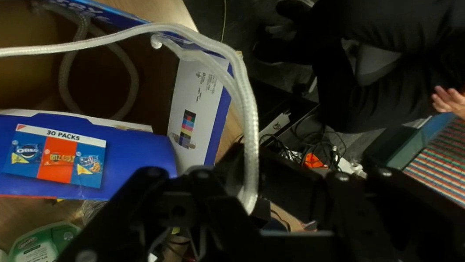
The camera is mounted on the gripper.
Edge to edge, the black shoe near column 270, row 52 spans 11 centimeters.
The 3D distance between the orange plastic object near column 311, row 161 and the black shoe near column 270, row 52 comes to 50 centimeters.
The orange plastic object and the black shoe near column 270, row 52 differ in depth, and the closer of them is the orange plastic object.
